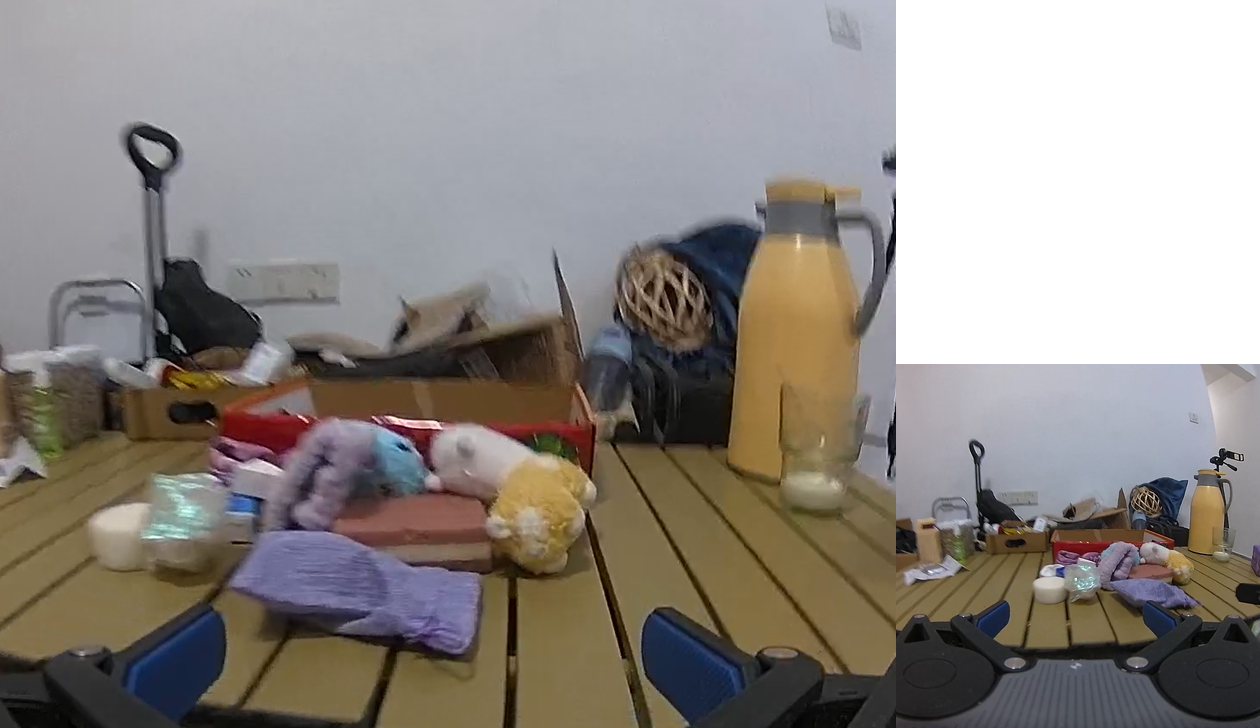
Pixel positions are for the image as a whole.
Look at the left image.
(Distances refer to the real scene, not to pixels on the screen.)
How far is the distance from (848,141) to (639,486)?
3.753 feet

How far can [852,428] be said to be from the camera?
0.459m

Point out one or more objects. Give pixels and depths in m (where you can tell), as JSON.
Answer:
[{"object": "glass", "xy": [817, 457]}, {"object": "pink sponge block", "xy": [418, 523], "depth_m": 0.390}, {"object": "crinkly clear bag", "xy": [180, 517]}, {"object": "flat purple cloth pouch", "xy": [362, 589], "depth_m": 0.310}, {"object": "red cardboard box", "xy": [409, 411]}, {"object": "purple plush", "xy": [327, 467], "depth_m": 0.389}]

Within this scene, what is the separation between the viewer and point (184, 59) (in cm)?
130.0

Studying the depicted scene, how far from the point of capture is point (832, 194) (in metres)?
0.550

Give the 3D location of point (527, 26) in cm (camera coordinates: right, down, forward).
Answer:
(16.8, -73.0, 122.9)

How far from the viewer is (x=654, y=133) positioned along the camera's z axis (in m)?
1.229

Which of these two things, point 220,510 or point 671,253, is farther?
point 671,253

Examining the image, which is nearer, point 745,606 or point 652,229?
point 745,606

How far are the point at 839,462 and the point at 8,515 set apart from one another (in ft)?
2.395

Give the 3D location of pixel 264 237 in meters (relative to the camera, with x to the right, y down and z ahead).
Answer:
(-0.391, -0.281, 1.331)

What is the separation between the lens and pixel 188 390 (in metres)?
0.740

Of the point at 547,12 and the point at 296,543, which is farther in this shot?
the point at 547,12

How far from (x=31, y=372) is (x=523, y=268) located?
921mm

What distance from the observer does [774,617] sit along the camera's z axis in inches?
12.36

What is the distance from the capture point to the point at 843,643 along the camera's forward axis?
0.909 ft

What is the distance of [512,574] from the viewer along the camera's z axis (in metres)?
0.384

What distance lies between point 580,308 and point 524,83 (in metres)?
0.490
